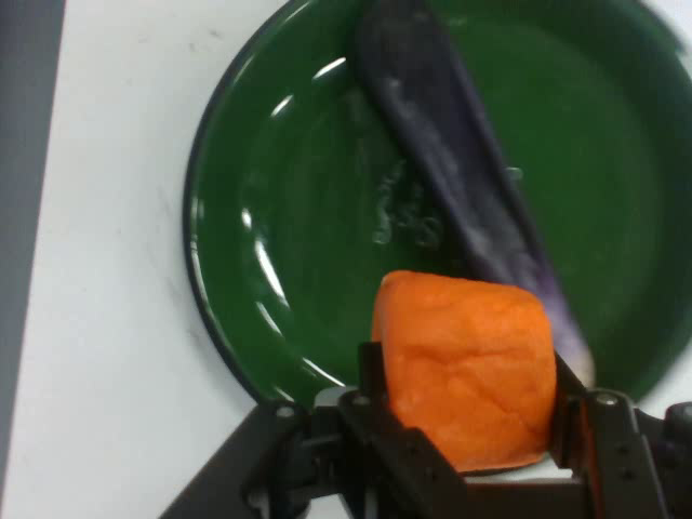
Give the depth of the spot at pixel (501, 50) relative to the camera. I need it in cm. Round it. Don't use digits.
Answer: twenty-eight centimetres
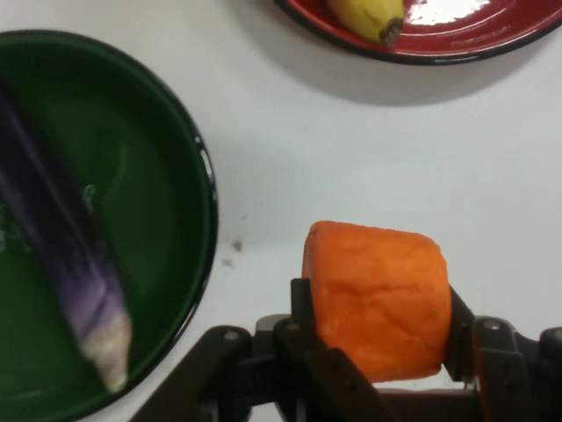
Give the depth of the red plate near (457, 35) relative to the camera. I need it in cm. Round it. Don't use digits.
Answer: thirty-two centimetres
